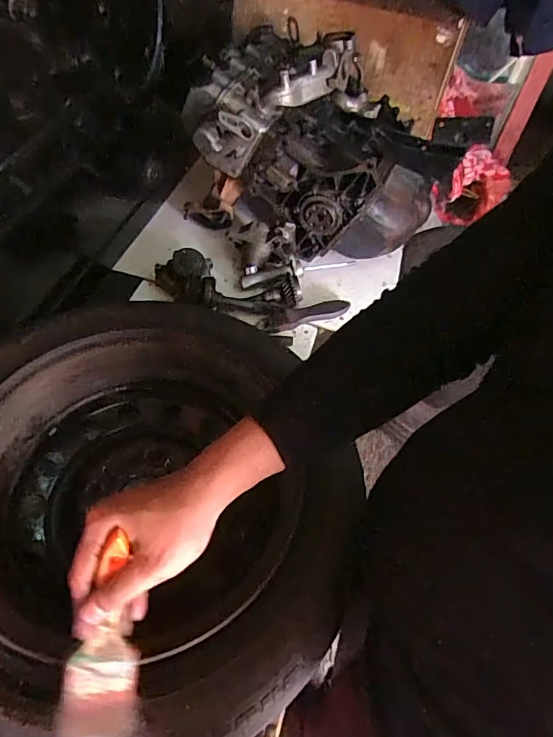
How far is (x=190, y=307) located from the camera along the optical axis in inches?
28.43

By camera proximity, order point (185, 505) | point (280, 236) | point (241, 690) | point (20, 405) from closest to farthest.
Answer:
1. point (185, 505)
2. point (241, 690)
3. point (20, 405)
4. point (280, 236)

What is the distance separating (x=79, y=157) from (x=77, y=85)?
0.157 metres

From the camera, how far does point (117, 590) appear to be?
0.349 m

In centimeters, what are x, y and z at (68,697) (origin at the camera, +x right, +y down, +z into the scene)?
(-15.9, 25.1, 37.9)

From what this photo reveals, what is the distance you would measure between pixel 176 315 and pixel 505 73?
2134 millimetres

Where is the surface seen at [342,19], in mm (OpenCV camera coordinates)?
(144, -756, 1024)

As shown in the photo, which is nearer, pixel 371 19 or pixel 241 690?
pixel 241 690

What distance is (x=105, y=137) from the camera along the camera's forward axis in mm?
885

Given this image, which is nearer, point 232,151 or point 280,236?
point 232,151

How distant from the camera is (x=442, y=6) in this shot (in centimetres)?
97.9

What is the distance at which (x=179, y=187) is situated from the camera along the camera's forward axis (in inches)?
41.57

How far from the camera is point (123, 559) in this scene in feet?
1.170

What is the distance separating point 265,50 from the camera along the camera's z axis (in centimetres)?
91.2

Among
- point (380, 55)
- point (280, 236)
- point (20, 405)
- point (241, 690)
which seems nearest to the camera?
point (241, 690)

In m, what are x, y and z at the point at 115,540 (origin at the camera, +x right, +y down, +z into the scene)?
(-0.116, 0.123, 0.352)

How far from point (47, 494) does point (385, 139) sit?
81.3cm

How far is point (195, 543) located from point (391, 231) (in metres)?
0.759

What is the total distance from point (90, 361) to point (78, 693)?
380 mm

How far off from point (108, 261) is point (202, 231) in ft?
0.696

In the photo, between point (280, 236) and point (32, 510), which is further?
point (280, 236)

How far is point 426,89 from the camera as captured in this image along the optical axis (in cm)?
110.2

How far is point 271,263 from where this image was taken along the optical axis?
3.297 ft
